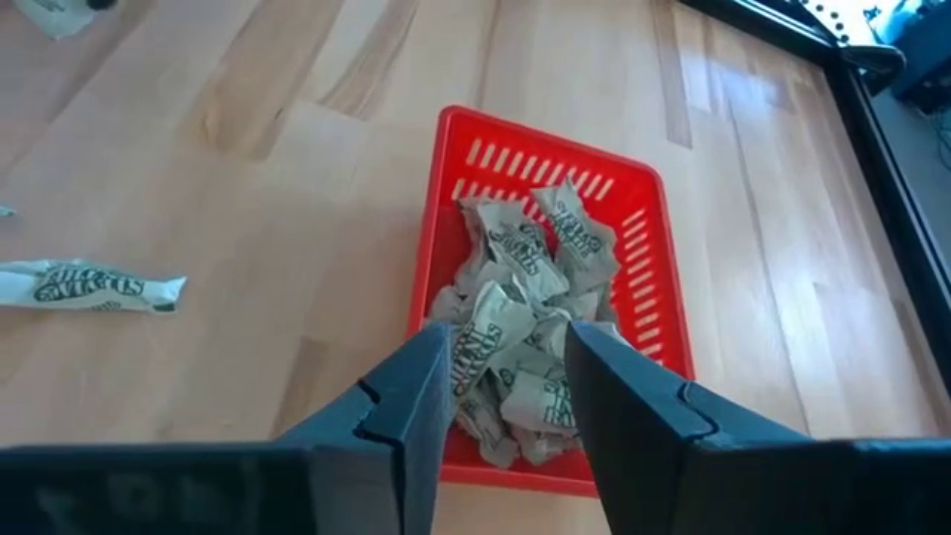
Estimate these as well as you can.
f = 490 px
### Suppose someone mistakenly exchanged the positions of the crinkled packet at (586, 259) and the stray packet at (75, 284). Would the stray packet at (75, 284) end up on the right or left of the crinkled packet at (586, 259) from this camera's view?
Right

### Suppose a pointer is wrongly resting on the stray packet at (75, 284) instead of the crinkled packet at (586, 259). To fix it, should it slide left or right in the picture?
Right

